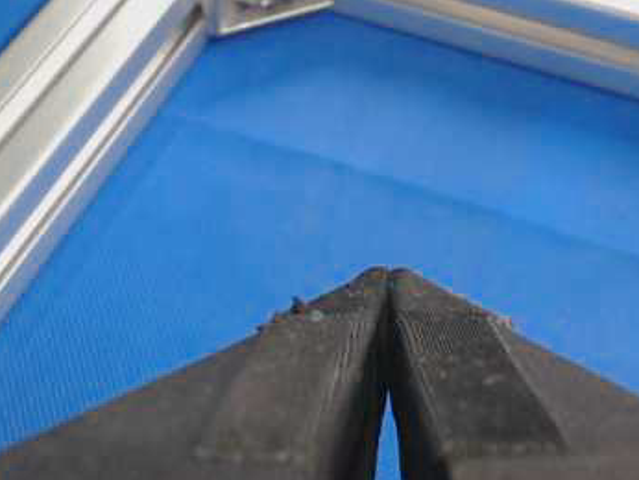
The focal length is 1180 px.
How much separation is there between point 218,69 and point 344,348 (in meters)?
0.244

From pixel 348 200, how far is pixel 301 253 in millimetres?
22

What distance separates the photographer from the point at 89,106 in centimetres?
30.1

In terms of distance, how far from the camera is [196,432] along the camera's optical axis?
0.281 feet

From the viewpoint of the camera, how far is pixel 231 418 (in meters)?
0.089

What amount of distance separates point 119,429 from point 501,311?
0.212 meters

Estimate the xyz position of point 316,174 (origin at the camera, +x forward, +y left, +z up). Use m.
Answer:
(0.318, 0.001, 0.018)

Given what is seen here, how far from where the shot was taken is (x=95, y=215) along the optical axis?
1.006ft

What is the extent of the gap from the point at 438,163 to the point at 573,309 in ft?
0.193

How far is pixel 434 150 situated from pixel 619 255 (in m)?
0.059

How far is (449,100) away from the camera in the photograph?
33.9 centimetres

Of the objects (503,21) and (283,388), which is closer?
(283,388)

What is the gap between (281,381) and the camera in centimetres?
9.9

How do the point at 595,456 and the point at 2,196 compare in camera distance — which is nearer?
the point at 595,456

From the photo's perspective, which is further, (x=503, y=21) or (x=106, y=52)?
(x=503, y=21)

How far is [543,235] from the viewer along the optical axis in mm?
305

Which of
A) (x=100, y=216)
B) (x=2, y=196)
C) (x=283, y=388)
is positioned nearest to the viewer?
(x=283, y=388)

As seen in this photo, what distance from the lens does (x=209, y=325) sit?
0.284 meters

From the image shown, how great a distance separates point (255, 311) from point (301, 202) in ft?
0.125

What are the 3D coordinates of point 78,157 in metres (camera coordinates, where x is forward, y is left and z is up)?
(0.305, 0.062, 0.021)

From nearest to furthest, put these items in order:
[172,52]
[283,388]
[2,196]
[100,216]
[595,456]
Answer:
[595,456], [283,388], [2,196], [100,216], [172,52]

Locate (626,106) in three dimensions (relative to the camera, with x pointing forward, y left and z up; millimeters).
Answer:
(339, -89, 39)

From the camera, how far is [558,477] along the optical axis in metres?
0.074
